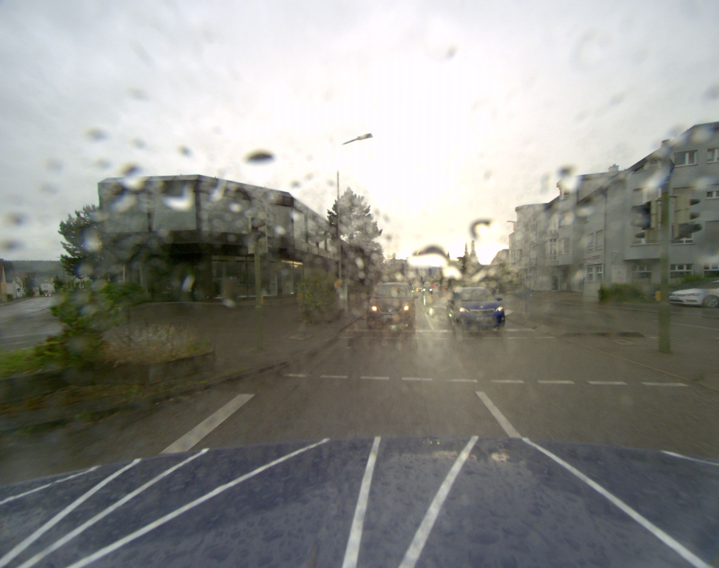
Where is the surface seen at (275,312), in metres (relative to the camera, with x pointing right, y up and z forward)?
(-4.48, -1.56, 15.90)

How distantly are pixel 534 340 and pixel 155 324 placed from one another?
13.2m

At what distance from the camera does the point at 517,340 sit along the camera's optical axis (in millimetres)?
7945

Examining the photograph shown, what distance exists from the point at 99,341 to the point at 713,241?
3533 centimetres

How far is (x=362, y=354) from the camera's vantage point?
7171mm

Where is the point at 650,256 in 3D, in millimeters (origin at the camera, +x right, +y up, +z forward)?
(22698, 2118, 20850)

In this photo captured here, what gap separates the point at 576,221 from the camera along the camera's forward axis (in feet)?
91.8

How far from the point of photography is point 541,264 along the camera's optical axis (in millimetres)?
33660

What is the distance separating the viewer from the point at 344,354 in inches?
284

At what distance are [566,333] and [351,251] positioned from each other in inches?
1149

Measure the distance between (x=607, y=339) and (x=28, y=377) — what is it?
36.5 ft

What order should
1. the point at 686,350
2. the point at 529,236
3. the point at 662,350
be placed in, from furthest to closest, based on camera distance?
the point at 529,236, the point at 686,350, the point at 662,350

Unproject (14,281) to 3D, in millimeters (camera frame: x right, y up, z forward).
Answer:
(-92906, 376, 84653)

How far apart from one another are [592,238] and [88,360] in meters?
34.8

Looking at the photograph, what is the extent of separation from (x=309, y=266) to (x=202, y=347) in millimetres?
20540

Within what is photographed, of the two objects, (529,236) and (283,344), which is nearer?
(283,344)

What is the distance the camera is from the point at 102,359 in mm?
4658

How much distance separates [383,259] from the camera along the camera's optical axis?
44.2 metres

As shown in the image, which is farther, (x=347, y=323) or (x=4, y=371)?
(x=347, y=323)

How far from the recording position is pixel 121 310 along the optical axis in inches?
180

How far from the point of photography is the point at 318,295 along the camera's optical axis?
12.3 meters

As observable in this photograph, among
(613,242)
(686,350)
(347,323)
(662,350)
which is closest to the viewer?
(662,350)

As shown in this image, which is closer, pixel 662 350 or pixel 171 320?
pixel 662 350
